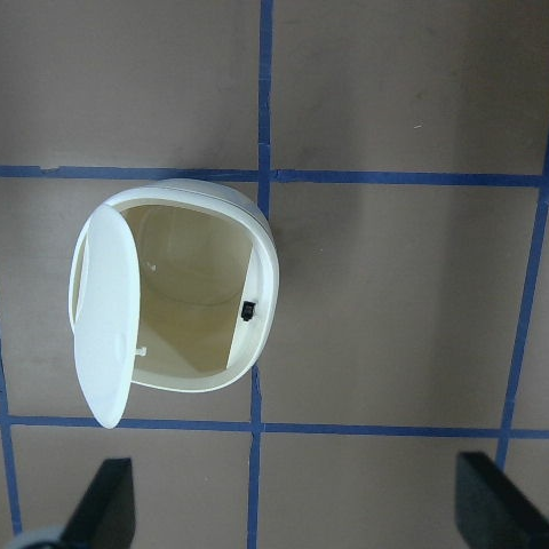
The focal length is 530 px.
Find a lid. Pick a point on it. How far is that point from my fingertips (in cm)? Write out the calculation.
Where the fingertips would meet: pixel (292, 469), depth ≈ 16.0 cm
Lid: pixel (108, 309), depth ≈ 27.9 cm
Forward = object depth − fingertip depth = 27.9 − 16.0 = 11.9 cm
Right of the fingertips ≈ -8.9 cm
Down from the fingertips ≈ -4.0 cm
Distance = √(forward² + right² + down²) = √(11.9² + (-8.9)² + (-4.0)²) = 15.4 cm
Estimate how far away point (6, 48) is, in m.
0.422
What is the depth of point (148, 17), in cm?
41.6
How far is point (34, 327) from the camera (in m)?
0.490
